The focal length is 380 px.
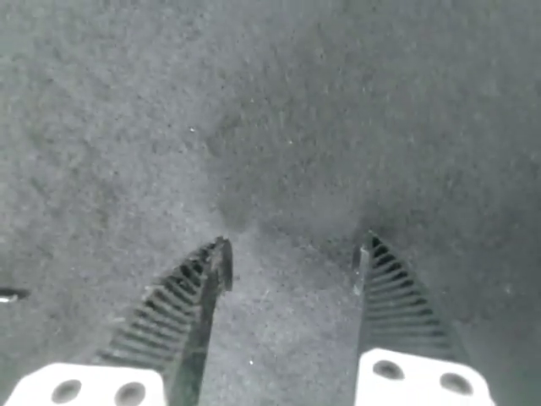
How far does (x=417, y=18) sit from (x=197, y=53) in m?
0.07

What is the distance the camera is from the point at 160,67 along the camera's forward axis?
12.6 cm

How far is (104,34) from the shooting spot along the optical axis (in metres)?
0.13

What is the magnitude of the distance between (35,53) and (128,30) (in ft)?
0.11

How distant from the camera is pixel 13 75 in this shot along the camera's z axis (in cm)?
13.4

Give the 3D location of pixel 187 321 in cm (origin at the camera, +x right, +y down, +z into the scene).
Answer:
(-1.8, 2.9, 8.9)

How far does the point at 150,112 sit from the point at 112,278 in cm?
6.3

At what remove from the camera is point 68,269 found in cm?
14.6

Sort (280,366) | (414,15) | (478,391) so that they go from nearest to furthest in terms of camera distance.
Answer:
(478,391) → (414,15) → (280,366)

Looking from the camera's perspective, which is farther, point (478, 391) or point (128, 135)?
point (128, 135)

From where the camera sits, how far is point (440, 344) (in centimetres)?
8.3

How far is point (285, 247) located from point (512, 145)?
0.08 metres

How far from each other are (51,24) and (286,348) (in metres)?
0.14

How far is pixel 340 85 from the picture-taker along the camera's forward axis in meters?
0.12

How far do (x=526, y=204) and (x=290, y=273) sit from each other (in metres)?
0.08

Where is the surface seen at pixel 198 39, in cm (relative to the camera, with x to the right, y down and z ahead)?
(-2.2, -5.1, 12.3)

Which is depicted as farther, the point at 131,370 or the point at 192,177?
the point at 192,177

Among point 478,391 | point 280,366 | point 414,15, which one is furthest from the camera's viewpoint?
point 280,366

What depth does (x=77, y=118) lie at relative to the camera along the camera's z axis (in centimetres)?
13.4

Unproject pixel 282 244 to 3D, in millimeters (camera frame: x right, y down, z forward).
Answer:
(6, 16, 133)

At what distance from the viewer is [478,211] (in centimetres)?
12.2

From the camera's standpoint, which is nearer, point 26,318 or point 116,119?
point 116,119

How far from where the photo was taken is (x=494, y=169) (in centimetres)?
11.9
